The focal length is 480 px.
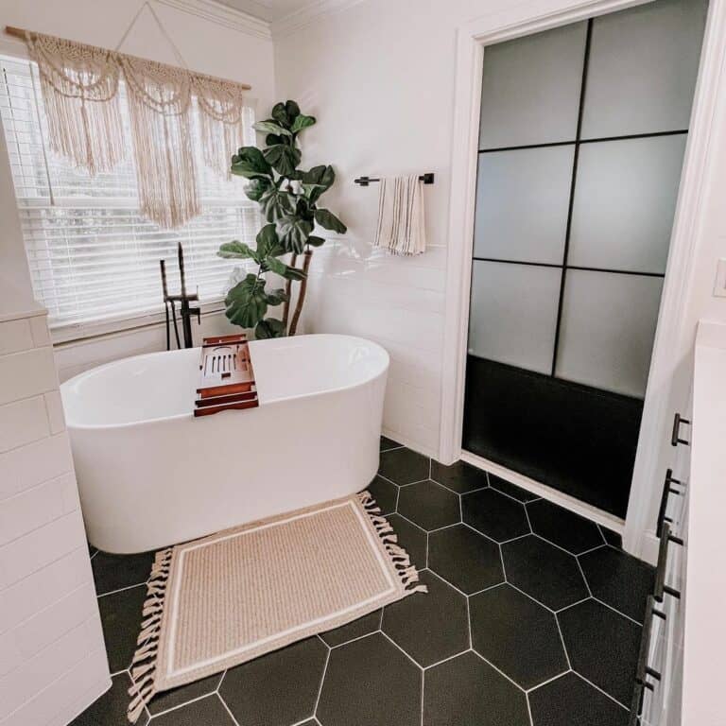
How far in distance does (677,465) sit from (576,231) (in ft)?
3.59

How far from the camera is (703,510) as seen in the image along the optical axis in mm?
815

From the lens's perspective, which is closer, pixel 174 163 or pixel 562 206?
pixel 562 206

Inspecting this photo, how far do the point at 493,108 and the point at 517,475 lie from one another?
1915 millimetres

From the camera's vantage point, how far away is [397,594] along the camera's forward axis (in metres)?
1.91

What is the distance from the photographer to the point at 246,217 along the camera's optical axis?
11.5 feet

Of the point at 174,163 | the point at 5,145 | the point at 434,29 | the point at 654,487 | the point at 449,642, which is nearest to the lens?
the point at 5,145

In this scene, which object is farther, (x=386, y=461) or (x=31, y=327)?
(x=386, y=461)

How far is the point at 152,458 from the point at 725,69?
2480 millimetres

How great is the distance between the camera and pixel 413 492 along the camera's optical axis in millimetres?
2592

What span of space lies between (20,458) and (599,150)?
236cm

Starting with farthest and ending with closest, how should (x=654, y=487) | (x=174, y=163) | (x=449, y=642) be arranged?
(x=174, y=163), (x=654, y=487), (x=449, y=642)

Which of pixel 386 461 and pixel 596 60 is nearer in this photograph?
pixel 596 60

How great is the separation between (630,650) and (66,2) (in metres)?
3.70

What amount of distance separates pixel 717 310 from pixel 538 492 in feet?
4.13

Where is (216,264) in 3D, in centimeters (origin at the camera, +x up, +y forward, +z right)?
(69, 336, -102)

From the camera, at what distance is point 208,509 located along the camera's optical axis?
2195 mm

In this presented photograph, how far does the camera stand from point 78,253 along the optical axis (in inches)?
106

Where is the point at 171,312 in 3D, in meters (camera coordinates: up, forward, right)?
(0.32, 3.08, -1.22)

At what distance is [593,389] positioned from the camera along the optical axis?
90.4 inches

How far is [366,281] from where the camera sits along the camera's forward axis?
305 cm

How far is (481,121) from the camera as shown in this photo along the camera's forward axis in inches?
95.7

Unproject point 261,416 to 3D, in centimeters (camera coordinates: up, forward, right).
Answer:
(-24, 216, -45)
